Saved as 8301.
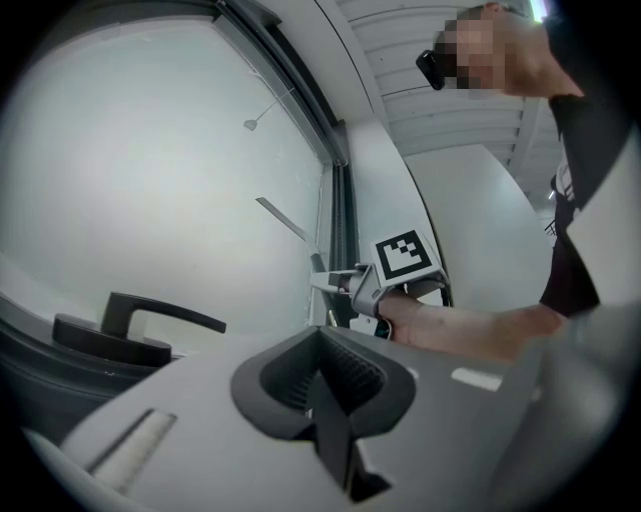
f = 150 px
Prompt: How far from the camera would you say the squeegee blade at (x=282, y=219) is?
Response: 31.9 cm

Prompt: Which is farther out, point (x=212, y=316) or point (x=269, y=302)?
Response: Point (x=269, y=302)

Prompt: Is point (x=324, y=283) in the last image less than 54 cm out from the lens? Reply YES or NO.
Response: YES

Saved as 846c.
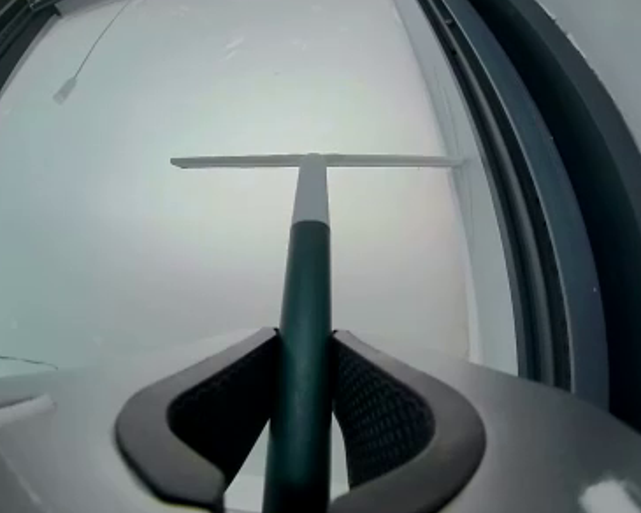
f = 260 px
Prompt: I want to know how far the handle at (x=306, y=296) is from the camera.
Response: 9.5 cm

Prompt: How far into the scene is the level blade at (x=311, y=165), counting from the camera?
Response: 13.5 cm

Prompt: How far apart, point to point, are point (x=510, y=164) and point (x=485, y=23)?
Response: 15.6 cm

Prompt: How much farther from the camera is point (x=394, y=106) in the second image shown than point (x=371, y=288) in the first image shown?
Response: 7.6 cm

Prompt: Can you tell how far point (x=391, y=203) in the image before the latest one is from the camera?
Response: 49.9 cm

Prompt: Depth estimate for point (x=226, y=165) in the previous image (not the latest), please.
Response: 21.7 cm

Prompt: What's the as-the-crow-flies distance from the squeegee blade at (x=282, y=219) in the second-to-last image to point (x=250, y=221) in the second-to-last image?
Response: 7.6 cm

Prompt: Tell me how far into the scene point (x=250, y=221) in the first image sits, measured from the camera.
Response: 25.9 cm

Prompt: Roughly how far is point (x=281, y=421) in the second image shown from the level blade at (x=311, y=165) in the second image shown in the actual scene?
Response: 11.4 cm

